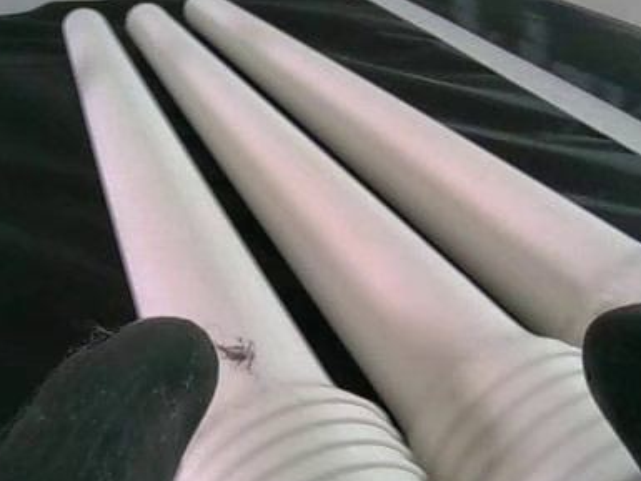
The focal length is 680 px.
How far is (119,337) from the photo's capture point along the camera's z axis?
86 millimetres

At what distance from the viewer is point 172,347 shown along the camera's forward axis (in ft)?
0.287

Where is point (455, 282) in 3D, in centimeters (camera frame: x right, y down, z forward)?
(3.7, 1.2, 18.3)

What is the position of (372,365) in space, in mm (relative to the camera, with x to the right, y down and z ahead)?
(14, 33, 175)

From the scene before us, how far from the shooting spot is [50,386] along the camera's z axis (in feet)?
0.238

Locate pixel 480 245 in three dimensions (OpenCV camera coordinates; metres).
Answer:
(0.051, 0.002, 0.213)

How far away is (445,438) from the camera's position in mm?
139

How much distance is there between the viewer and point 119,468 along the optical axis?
0.225 ft

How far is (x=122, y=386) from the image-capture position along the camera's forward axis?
74 millimetres

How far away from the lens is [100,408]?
0.228 feet

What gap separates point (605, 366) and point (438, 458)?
5.8 centimetres

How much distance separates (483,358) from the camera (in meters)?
0.147

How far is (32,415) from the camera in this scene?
2.65 inches
